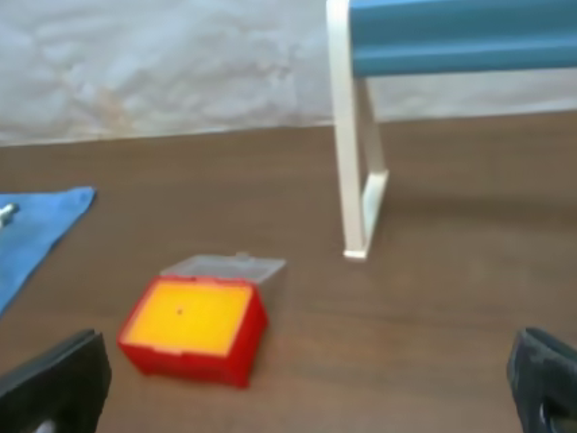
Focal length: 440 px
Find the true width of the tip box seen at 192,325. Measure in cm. 13.6 cm
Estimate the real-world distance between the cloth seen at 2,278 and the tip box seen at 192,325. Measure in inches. 14.8 in
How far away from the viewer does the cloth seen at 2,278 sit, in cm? 61.9 cm
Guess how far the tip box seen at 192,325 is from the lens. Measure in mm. 424 mm
